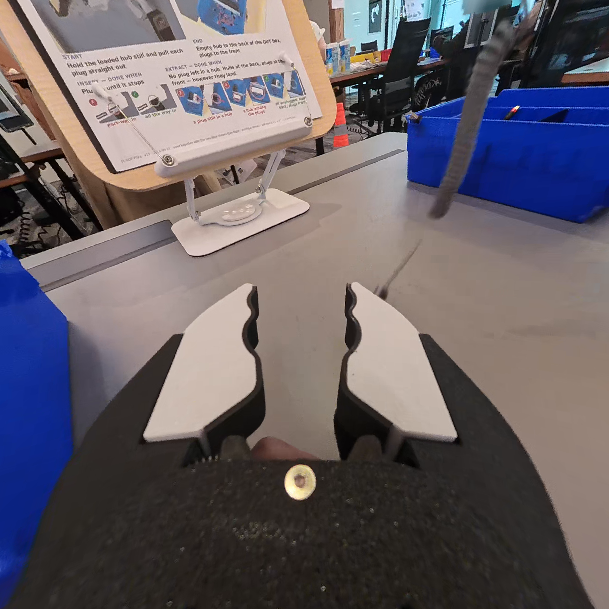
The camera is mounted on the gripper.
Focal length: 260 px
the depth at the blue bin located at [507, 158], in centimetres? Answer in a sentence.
The blue bin located at [507, 158] appears at a camera distance of 33.1cm.

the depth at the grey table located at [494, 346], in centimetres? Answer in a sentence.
The grey table located at [494, 346] appears at a camera distance of 21.0cm.

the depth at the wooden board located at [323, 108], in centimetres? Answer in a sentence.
The wooden board located at [323, 108] appears at a camera distance of 37.3cm.

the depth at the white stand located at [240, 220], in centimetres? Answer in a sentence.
The white stand located at [240, 220] appears at a camera distance of 43.9cm.

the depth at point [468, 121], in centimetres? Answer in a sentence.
Point [468, 121] appears at a camera distance of 12.9cm.

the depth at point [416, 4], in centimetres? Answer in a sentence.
Point [416, 4] appears at a camera distance of 303.0cm.

